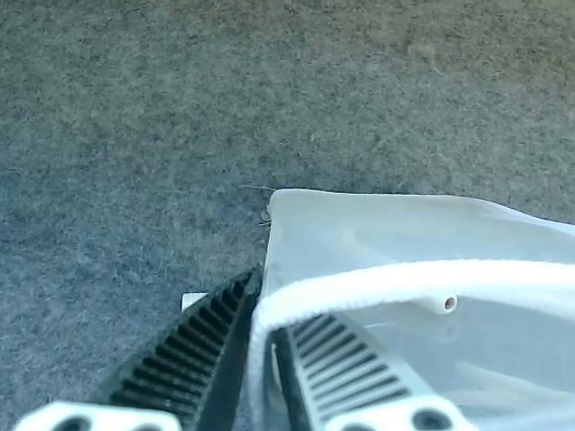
Query: I'd like to know the distance between point (227, 156) and point (64, 316). Use centimetres.
Result: I'd say 12.6 centimetres.
Query: Is point (565, 124) nearer the camera than point (227, 156) is? True or false?
Result: False
Query: Compute the depth of point (328, 26) in camera coordinates. Use centimetres.
Result: About 32.2 centimetres.
Query: Report the point-to-point distance between point (328, 26) and point (400, 161). Use centimetres.
Result: It's about 11.0 centimetres.
Query: Estimate the distance that separates point (343, 46) and point (161, 303). Use centimetres.
Result: Somewhere around 21.0 centimetres.
Query: Identify whichever of point (161, 303) and point (400, 161) lies farther from the camera.
Result: Point (400, 161) is the farther one.
Query: When you look at this photo, can you tell me which of the two, point (64, 316) or point (343, 46), is positioned farther away from the camera that took it?
Result: Point (343, 46), it's more distant.
